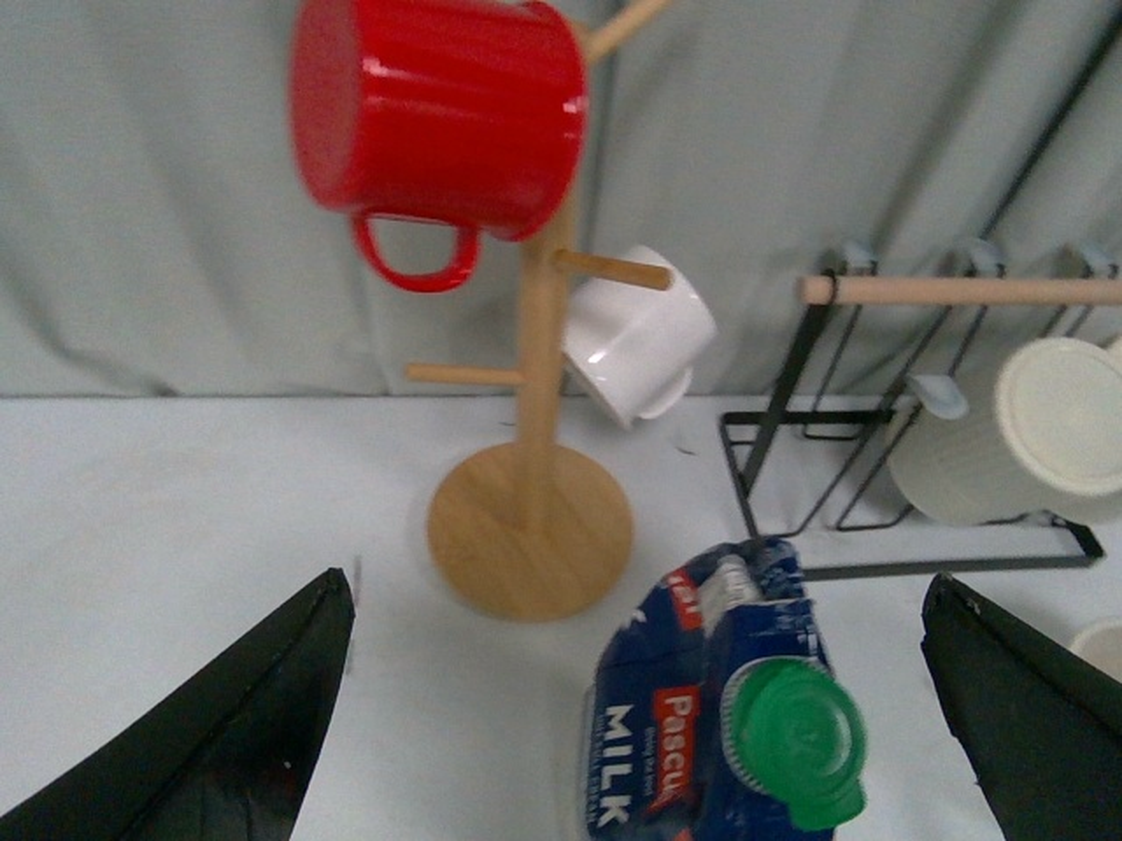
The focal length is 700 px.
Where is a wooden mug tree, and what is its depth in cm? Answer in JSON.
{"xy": [528, 521], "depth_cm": 41.1}
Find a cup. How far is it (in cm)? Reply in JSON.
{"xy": [439, 114], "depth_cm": 18.8}
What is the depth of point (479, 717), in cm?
36.3
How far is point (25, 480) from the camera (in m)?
0.440
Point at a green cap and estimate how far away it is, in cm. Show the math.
Location: (793, 722)
Endpoints: (762, 789), (845, 692)
Apparent span = sqrt((845 - 762)**2 + (789 - 692)**2) = 128 px
Physical span ~ 3.0 cm
Distance from the camera = focal length * physical span / apparent span = 700 * 3.0 / 128 = 16.4 cm
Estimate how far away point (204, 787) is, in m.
0.066
